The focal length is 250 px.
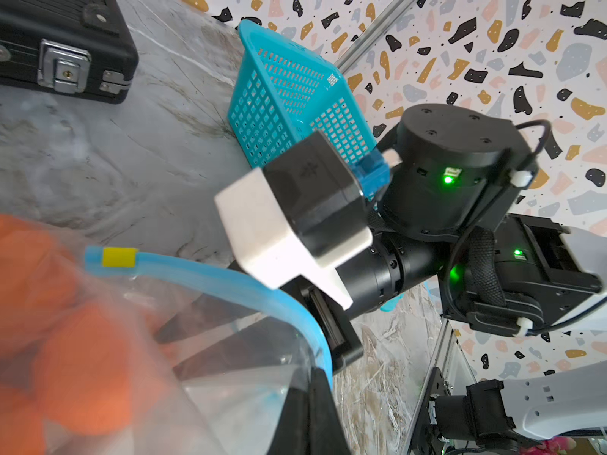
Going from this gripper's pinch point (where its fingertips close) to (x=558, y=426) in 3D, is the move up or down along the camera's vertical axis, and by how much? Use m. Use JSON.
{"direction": "down", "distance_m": 0.191}

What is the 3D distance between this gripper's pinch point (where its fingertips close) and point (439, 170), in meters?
0.108

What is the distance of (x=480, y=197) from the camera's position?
132mm

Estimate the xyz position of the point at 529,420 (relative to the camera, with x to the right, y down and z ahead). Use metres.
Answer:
(0.314, 0.251, 0.334)

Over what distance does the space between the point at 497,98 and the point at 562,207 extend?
10.48 inches

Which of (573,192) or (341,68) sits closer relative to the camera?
(573,192)

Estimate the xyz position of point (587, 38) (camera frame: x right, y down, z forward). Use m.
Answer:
(0.536, -0.333, 0.476)

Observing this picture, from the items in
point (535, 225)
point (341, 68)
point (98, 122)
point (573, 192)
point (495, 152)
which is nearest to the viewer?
point (495, 152)

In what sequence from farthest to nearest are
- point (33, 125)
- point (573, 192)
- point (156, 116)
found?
point (573, 192) → point (156, 116) → point (33, 125)

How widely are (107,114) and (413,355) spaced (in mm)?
576

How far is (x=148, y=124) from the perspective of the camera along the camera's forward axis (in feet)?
0.900

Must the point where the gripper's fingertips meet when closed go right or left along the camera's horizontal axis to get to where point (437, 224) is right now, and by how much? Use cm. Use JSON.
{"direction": "right", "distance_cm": 7.5}

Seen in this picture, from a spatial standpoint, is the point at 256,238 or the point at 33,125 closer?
the point at 256,238

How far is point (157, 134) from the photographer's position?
277 mm

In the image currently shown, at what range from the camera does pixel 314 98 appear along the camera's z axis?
483 millimetres

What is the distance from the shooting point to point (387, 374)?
407mm

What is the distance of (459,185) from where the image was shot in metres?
0.128

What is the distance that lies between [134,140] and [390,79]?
0.652 metres

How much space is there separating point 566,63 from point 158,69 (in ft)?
2.377

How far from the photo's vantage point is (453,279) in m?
0.176

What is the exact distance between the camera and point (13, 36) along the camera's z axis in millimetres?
176

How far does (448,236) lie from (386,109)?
654 mm

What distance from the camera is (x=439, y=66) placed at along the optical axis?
61.9cm

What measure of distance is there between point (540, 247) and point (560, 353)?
65.1 cm

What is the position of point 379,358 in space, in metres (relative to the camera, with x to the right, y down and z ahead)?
(0.125, 0.203, 0.407)

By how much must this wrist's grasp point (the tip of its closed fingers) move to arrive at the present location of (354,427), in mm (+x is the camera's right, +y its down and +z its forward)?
(62, 186, 222)
